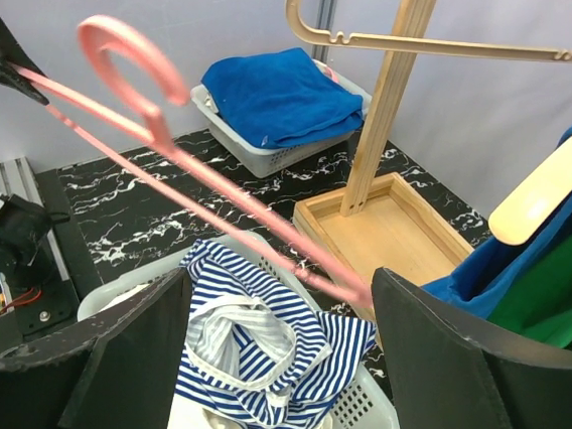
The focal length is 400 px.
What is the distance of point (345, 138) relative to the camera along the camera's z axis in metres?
0.938

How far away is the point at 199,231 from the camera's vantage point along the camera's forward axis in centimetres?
71.3

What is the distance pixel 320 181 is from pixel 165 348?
0.738 meters

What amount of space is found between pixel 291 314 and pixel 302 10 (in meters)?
0.750

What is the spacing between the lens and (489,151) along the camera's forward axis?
752mm

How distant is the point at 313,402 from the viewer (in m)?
0.452

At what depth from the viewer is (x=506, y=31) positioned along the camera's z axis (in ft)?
2.130

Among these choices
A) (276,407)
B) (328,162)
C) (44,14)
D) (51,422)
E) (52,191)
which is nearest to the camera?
(51,422)

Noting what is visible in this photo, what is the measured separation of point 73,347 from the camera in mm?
74

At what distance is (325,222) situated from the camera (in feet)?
2.464

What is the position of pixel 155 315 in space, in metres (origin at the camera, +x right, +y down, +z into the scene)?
(-0.036, 0.028, 0.107)

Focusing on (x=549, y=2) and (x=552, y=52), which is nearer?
(x=552, y=52)

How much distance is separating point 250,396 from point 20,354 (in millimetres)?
391

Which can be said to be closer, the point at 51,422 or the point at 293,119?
the point at 51,422

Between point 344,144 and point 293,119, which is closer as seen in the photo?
point 293,119

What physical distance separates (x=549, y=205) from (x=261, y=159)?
1.890 ft

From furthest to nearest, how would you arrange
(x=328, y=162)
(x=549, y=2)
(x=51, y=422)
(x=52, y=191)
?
1. (x=328, y=162)
2. (x=52, y=191)
3. (x=549, y=2)
4. (x=51, y=422)

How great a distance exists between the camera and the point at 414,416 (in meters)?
0.101

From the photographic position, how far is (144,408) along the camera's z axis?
9.8 cm

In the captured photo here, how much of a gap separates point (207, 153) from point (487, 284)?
0.641 metres

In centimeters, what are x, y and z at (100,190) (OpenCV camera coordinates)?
(-35.9, -4.6, 75.7)

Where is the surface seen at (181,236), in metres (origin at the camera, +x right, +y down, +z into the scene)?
(-0.186, 0.039, 0.701)

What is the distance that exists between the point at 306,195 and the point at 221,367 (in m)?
0.453
